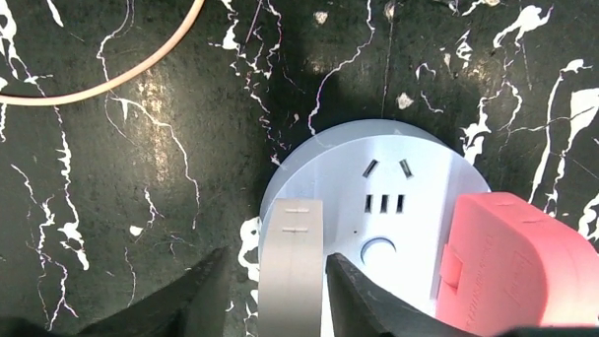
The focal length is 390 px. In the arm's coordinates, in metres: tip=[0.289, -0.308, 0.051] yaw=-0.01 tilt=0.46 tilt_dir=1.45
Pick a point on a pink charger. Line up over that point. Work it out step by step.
Pink charger: at (518, 269)
Spot straight below the gripper: (280, 258)
Offset right in the picture ≈ 0.066 m
Offset up in the picture ≈ 0.020 m, after correcting for the viewing angle (in raw pixels, the point is below the landing spot)
Picture right, in the arm's axes = (cos(yaw), sin(yaw)) = (cos(-0.01), sin(-0.01)) = (1.000, -0.010)
Picture up, in the arm's axes = (-sin(yaw), cos(yaw)) = (0.010, 1.000)
Move = offset right × picture right + offset up × picture up = 0.066 × (1.000, -0.010) + 0.020 × (0.010, 1.000) = (0.066, 0.019) m
Goal = tip + move = (0.289, -0.308) + (0.066, 0.019) = (0.355, -0.289) m
Distance to move = √(0.066² + 0.019²) = 0.069 m
Already lined up (within 0.02 m)? 0.069 ≥ 0.02, so no
